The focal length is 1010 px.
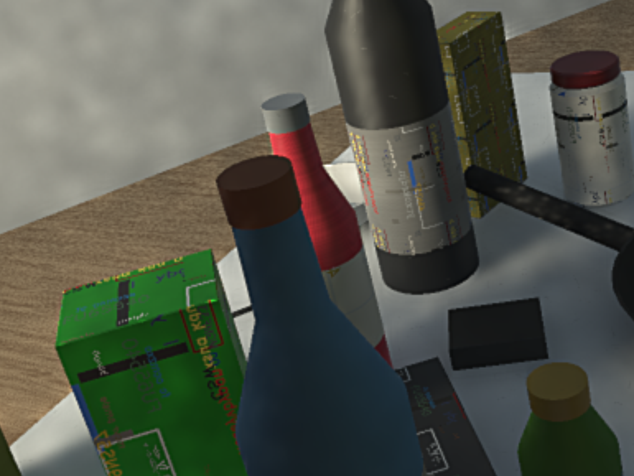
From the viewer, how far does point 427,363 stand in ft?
2.299

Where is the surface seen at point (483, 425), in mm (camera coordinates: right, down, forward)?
(114, 128, 693)

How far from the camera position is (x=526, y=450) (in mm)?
506

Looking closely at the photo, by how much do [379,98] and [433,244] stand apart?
137mm

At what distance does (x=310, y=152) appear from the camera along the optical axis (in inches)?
26.58

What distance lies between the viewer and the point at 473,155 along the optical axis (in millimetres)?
927

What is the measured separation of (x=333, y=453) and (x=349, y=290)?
307 millimetres

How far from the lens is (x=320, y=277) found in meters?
0.404

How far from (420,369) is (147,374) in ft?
0.638

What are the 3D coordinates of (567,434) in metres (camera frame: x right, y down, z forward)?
(0.121, 0.095, 0.489)

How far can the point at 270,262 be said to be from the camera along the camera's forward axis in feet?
1.275

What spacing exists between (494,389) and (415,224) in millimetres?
164

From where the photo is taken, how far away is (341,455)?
40.5cm

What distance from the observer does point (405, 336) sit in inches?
31.86

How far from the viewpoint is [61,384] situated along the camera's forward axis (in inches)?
101.45

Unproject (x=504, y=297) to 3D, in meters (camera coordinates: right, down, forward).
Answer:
(0.154, 0.049, 0.826)
